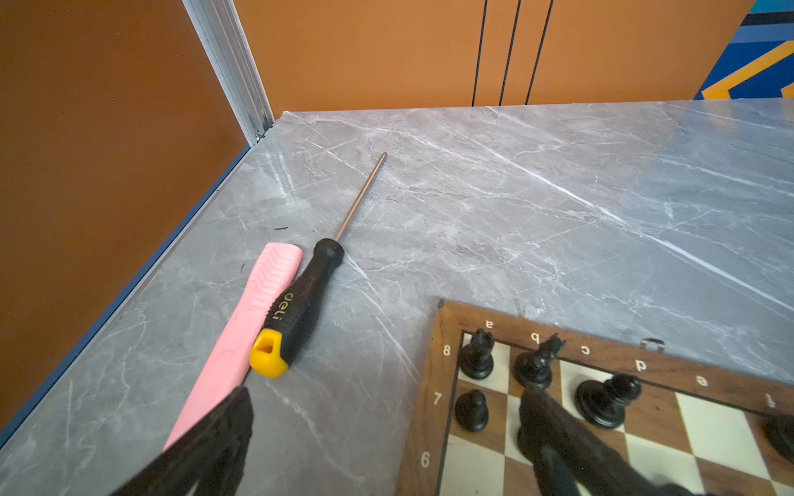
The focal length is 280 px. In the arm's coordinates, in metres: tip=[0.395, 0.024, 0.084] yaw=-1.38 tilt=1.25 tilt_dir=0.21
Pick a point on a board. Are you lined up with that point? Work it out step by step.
Board: at (690, 438)
Going straight down, the gripper lands at: (395, 450)
Gap right in the picture ≈ 0.134 m
Gap up in the picture ≈ -0.001 m
Picture right, in the arm's axes = (cos(yaw), sin(yaw)) = (cos(-1.38), sin(-1.38)) = (0.190, -0.982)
Picture up, in the arm's axes = (-sin(yaw), cos(yaw)) = (0.982, 0.190)
Move = gap right · picture right + gap up · picture up = 0.134 · (0.190, -0.982) + (-0.001) · (0.982, 0.190) = (0.024, -0.132) m
New position = tip + move = (0.395, 0.024) + (0.024, -0.132) = (0.419, -0.108) m
Length of the move = √(0.024² + (-0.132)²) = 0.134 m
Lined up (within 0.02 m)? 0.134 ≥ 0.02, so no
